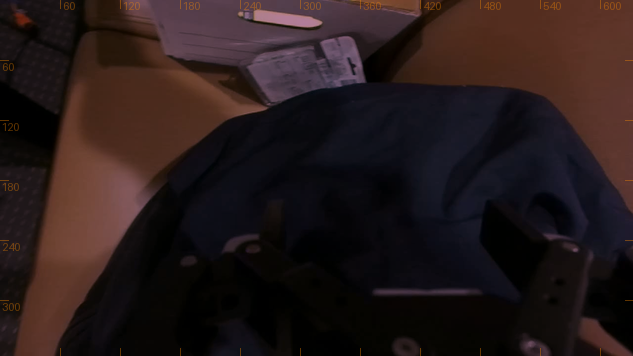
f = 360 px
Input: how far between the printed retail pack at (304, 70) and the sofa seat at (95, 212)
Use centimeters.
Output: ~37.6 cm
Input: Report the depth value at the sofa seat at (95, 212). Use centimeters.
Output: ~53.9 cm
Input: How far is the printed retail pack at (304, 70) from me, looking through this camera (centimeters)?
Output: ~52.7 cm
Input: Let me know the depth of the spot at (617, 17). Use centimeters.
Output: ~31.3 cm
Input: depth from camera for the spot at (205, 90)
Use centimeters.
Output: ~60.2 cm
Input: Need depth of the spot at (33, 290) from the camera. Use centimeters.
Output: ~52.3 cm
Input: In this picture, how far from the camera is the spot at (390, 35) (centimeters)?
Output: ~51.3 cm
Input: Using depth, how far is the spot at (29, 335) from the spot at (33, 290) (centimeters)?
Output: ~6.2 cm
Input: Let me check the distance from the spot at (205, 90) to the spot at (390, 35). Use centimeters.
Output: ~30.9 cm
